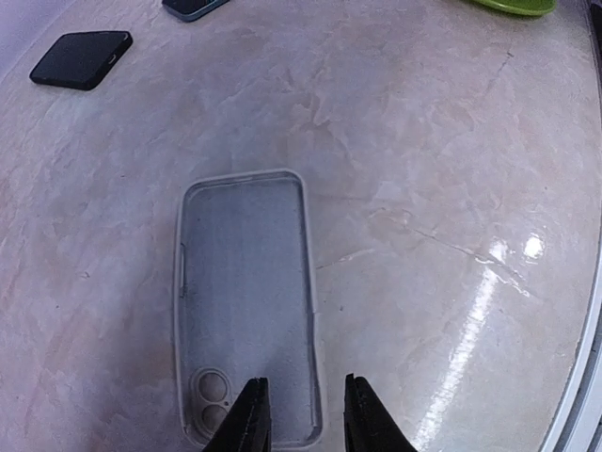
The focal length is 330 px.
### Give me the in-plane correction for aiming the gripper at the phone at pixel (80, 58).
Left 234mm / up 129mm

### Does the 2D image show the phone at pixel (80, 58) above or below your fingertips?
Above

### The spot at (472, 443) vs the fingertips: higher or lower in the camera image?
Lower

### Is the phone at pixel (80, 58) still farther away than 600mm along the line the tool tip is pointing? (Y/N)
N

